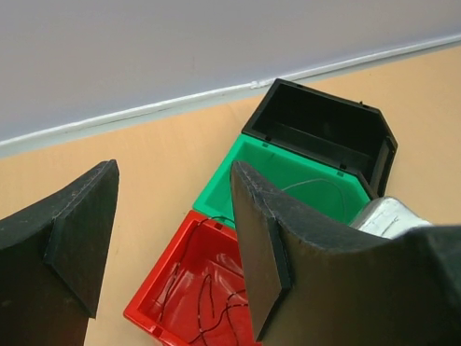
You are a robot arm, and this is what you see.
how far from the red rectangular bin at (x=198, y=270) are the gripper tips right now
(in cm) Roughly is fine. Just the number.
29
